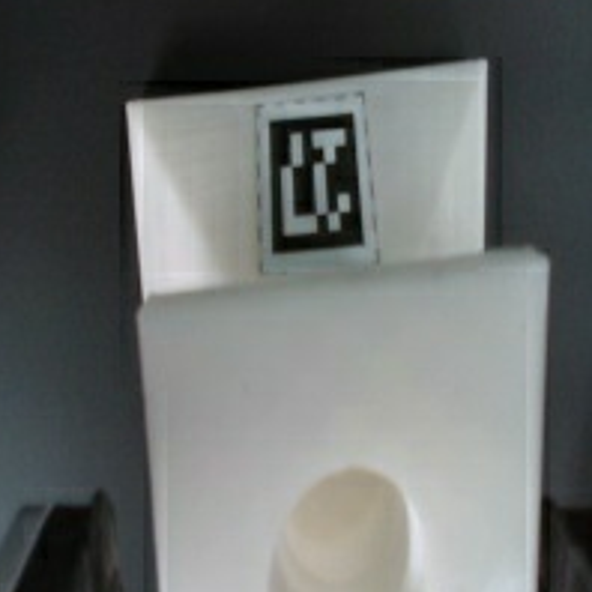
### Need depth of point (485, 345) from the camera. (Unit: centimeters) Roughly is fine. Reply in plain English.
I'd estimate 7 centimeters.

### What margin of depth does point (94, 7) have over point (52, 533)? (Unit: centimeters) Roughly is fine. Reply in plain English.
Just about 5 centimeters.

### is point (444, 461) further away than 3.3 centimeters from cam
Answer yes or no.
Yes

